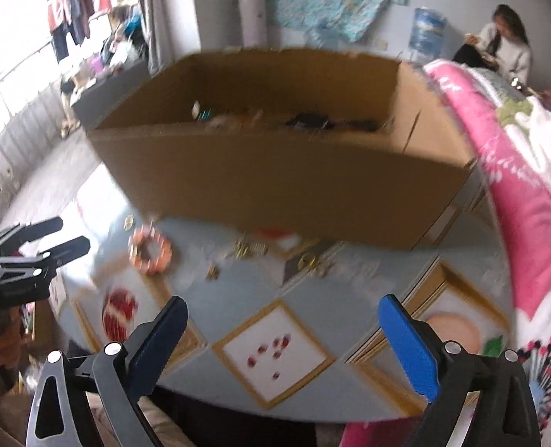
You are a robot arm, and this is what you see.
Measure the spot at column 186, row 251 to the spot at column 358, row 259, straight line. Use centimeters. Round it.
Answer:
16 centimetres.
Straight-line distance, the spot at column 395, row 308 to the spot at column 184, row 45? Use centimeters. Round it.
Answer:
192 centimetres.
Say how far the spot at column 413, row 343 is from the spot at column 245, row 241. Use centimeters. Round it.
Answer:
17 centimetres.
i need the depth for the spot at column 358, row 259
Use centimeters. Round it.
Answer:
20 centimetres.
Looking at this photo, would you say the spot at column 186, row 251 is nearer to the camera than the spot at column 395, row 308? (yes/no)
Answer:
No.
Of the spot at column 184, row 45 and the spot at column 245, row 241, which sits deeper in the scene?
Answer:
The spot at column 184, row 45.
